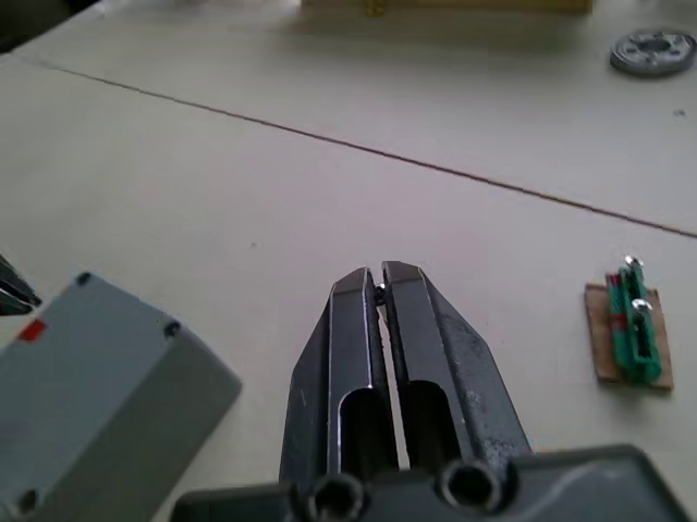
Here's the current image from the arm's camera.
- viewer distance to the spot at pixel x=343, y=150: 29 cm
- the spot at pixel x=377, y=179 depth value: 27 cm
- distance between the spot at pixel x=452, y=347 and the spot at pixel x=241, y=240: 20 cm
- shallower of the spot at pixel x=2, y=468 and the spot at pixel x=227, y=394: the spot at pixel x=2, y=468
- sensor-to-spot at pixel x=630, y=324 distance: 16 cm
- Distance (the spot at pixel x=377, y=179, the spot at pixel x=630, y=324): 16 cm
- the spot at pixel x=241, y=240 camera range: 25 cm
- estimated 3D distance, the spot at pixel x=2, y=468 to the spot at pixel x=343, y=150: 23 cm
